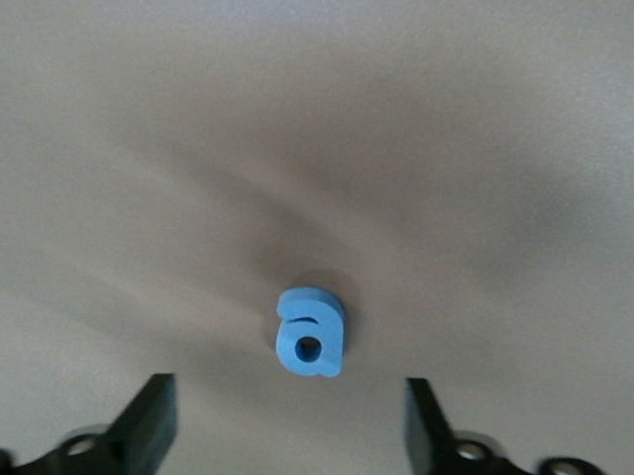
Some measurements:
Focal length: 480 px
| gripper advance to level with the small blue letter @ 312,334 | 0.6 cm |
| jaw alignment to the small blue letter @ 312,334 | right: 0.8 cm; up: 2.4 cm |
